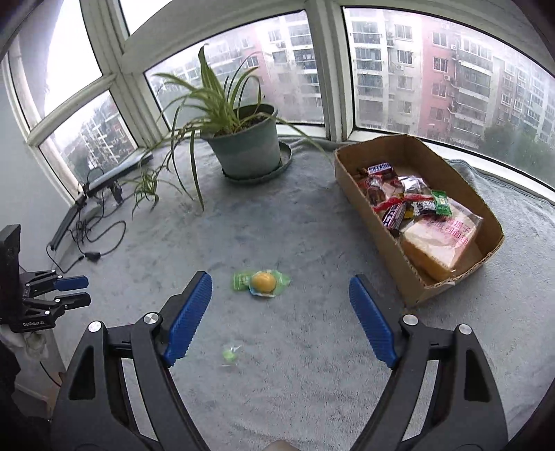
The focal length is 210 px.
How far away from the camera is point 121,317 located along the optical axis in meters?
0.266

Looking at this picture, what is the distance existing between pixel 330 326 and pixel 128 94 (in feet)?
3.028

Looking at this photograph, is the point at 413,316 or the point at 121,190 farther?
the point at 121,190

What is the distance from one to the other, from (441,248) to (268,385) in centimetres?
25.0

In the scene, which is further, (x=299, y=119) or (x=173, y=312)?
(x=299, y=119)

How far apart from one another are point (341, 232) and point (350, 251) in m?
0.033

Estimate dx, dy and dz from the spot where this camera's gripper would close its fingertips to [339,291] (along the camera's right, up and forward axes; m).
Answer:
(0.072, -0.050, 0.113)

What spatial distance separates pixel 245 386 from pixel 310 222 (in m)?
0.244

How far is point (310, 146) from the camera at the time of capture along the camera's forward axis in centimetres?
45.6

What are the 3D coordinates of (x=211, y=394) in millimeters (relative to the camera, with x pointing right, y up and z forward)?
(-79, -207, 179)

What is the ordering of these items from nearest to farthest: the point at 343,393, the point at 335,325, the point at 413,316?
the point at 413,316 < the point at 343,393 < the point at 335,325

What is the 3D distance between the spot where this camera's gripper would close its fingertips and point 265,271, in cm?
15.5

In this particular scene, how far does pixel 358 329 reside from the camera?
20.6 cm

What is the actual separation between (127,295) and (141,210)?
0.772 ft

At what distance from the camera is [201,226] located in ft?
1.204

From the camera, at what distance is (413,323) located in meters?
0.064

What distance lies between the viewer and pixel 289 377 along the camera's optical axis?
0.607ft

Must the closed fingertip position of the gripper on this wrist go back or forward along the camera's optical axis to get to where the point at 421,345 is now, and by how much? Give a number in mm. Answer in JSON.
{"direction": "back", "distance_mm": 76}

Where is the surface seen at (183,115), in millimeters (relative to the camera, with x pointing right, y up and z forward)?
(-345, 378, 657)

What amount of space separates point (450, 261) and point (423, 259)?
0.036 metres

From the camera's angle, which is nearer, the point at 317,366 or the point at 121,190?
the point at 317,366

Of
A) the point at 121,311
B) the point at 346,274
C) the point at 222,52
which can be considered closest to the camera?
the point at 346,274

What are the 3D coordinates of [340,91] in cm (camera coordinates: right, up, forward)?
(12.2, 25.2, 35.3)

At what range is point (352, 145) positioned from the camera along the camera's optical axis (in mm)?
326

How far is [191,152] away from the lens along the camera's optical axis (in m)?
0.308

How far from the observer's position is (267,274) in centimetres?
26.2

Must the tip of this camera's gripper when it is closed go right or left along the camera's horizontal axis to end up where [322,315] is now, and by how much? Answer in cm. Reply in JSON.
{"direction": "right", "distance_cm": 5.0}
